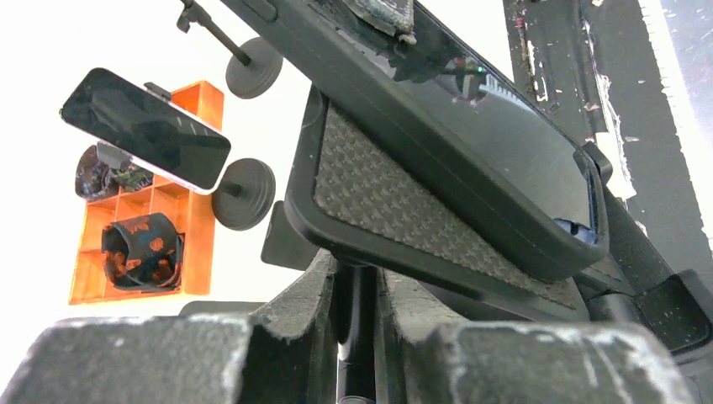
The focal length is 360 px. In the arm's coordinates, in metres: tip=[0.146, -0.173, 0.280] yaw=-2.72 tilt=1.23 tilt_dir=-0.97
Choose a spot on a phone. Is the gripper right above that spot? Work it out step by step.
Phone: pixel (171, 143)
Going straight down, the gripper lands at: (474, 289)
Offset right in the image ≈ -0.254 m
Offset up in the image ≈ 0.144 m
Image right, in the arm's axes = (cos(yaw), sin(yaw)) = (cos(-2.72), sin(-2.72)) = (-0.912, -0.409)
Image up, in the arm's axes = (-sin(yaw), cos(yaw)) = (0.409, -0.912)
Move = offset right × image right + offset up × image up = -0.254 × (-0.912, -0.409) + 0.144 × (0.409, -0.912) = (0.291, -0.027) m
Goal = tip + move = (0.146, -0.173) + (0.291, -0.027) = (0.437, -0.200) m
Distance to move = √(0.291² + (-0.027)²) = 0.292 m
Lined up (within 0.02 m)? 0.292 ≥ 0.02, so no
